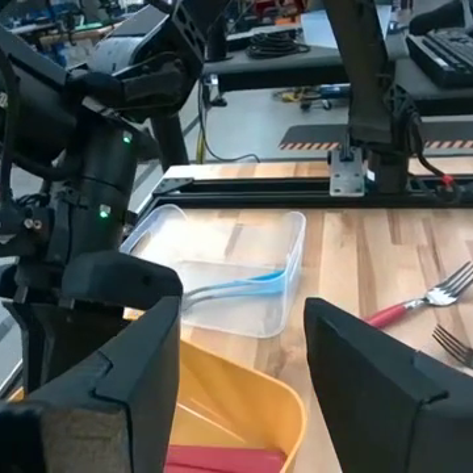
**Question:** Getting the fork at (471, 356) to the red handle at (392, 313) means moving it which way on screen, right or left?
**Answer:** left

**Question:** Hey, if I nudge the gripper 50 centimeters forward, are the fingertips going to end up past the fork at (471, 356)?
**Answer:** yes

